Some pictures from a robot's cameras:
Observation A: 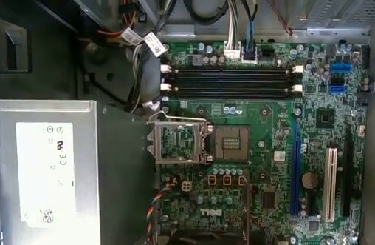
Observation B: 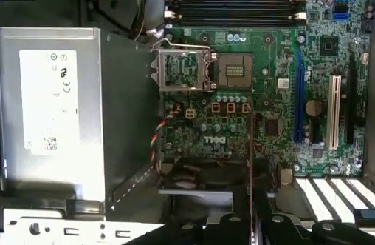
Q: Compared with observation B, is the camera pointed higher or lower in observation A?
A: Higher
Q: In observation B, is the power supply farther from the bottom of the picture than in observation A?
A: Yes
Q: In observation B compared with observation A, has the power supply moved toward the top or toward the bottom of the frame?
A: Toward the top
